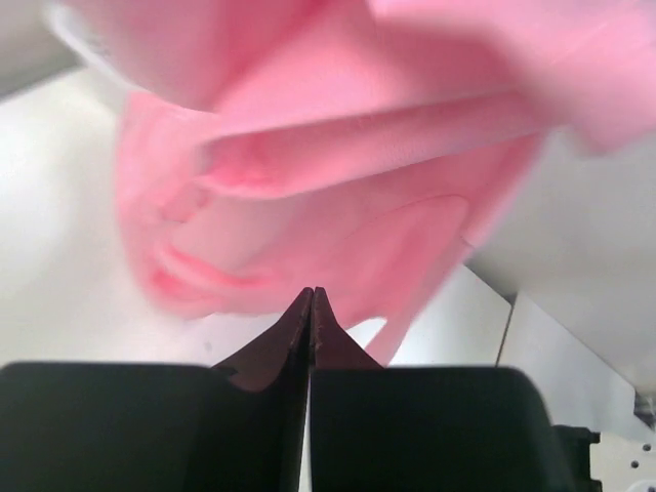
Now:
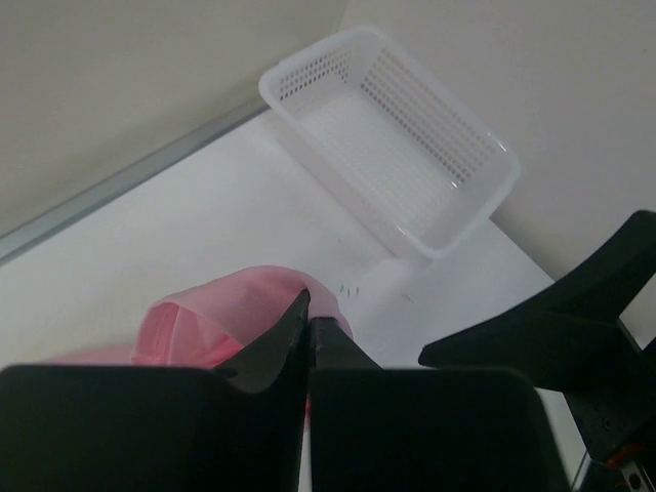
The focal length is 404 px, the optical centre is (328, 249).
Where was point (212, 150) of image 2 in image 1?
[0, 109]
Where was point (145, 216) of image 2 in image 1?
out of view
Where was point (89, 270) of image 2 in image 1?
out of view
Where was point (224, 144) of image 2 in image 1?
[20, 101]
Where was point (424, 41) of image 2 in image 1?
out of view
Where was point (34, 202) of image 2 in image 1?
out of view
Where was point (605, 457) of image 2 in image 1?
moved
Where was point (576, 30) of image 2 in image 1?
out of view
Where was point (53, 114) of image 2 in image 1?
out of view
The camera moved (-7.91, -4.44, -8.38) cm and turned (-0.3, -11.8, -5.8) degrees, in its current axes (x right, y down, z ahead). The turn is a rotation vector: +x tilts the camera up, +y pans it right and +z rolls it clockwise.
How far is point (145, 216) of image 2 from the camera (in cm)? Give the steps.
Same point in image 1: out of view, so can't triangulate
Depth ≈ 52.0 cm
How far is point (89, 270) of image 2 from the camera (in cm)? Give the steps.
Same point in image 1: out of view, so can't triangulate
Depth ≈ 47.4 cm
